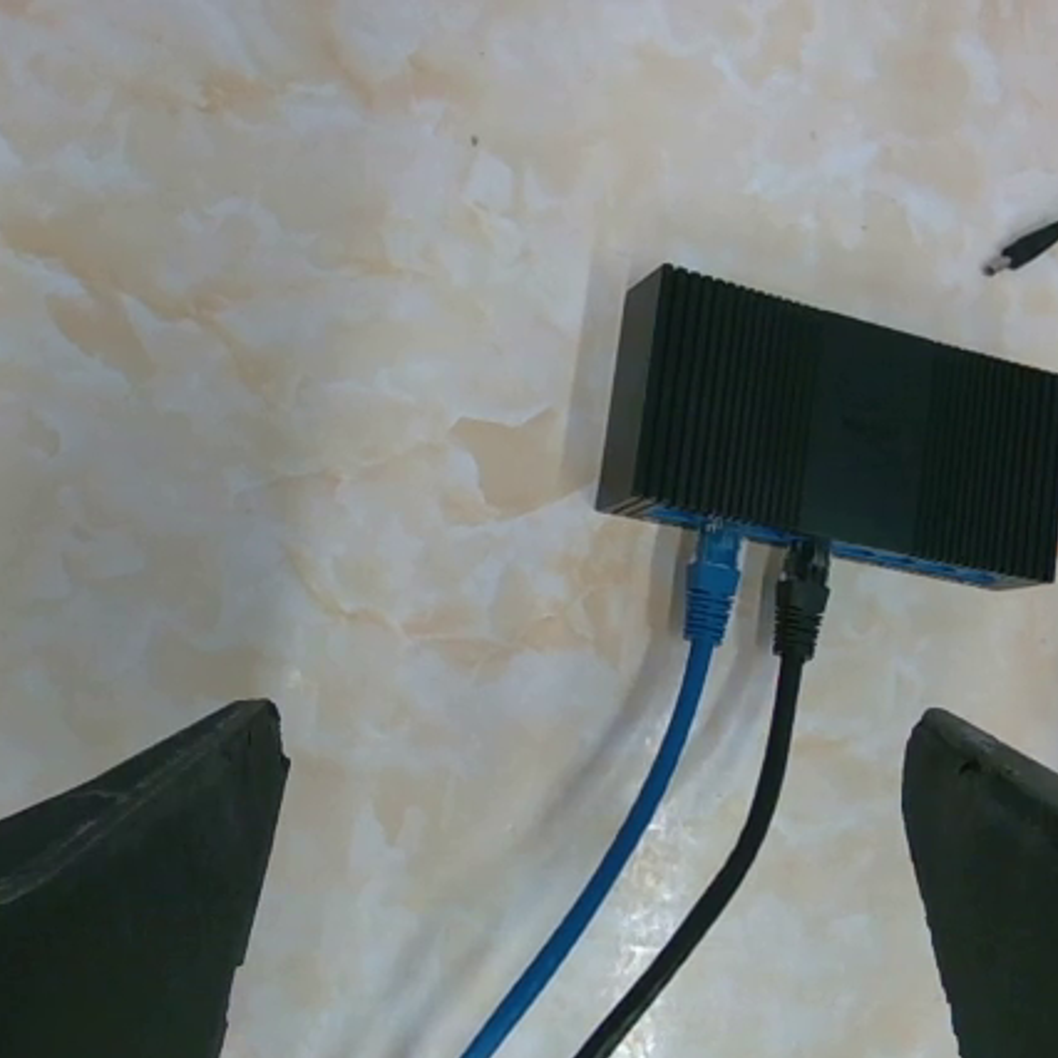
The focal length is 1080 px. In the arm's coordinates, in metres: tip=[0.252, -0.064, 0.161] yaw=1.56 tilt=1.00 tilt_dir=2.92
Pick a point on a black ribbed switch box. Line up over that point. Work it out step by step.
Black ribbed switch box: pixel (808, 423)
Going straight down, the gripper lands at: (407, 718)
Gap right in the picture ≈ 0.106 m
Gap up in the picture ≈ 0.082 m
Picture right, in the arm's axes = (cos(yaw), sin(yaw)) = (cos(1.56), sin(1.56)) = (0.011, 1.000)
Picture up, in the arm's axes = (-sin(yaw), cos(yaw)) = (-1.000, 0.011)
Move = gap right * picture right + gap up * picture up = 0.106 * (0.011, 1.000) + 0.082 * (-1.000, 0.011) = (-0.081, 0.107) m
New position = tip + move = (0.252, -0.064) + (-0.081, 0.107) = (0.171, 0.043) m
Distance to move = sqrt((-0.081)^2 + 0.107^2) = 0.134 m
Already lined up (within 0.02 m)? 0.134 >= 0.02, so no
